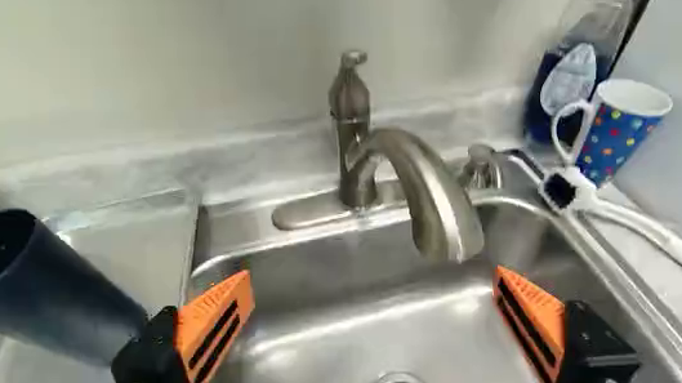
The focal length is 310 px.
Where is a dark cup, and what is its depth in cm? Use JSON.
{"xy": [18, 283], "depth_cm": 21.9}
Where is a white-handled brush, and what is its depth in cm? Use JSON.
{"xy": [566, 188], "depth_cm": 43.3}
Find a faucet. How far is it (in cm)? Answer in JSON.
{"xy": [442, 214], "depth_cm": 21.7}
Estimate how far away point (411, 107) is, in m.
0.493
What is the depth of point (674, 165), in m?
0.409
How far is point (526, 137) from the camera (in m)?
0.556
